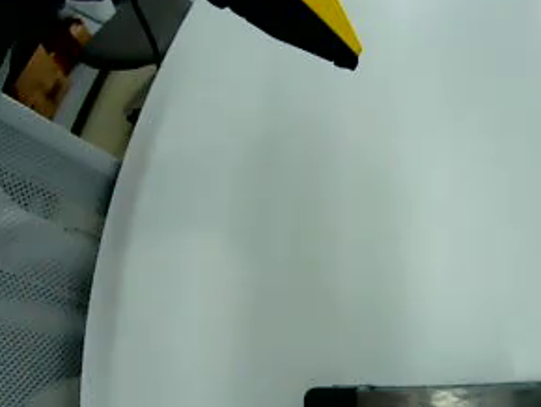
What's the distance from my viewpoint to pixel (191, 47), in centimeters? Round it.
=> about 36cm
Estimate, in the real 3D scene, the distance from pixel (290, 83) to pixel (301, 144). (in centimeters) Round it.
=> about 6cm
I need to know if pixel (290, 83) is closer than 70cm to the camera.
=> yes
